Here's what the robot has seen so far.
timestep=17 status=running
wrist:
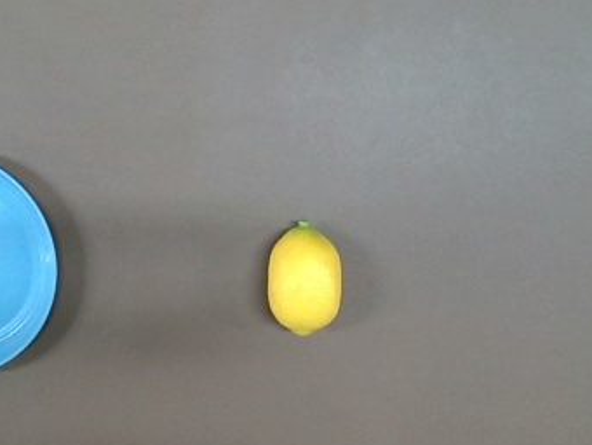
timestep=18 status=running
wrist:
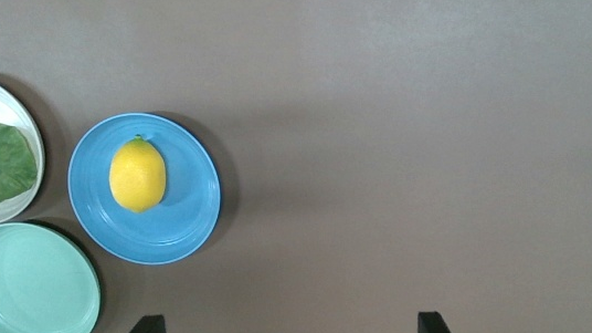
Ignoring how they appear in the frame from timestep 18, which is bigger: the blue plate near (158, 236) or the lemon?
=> blue plate
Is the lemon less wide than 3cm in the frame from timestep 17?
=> Nope.
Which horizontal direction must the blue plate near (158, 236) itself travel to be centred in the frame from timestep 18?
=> right
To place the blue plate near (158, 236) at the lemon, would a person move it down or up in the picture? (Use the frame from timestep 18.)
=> up
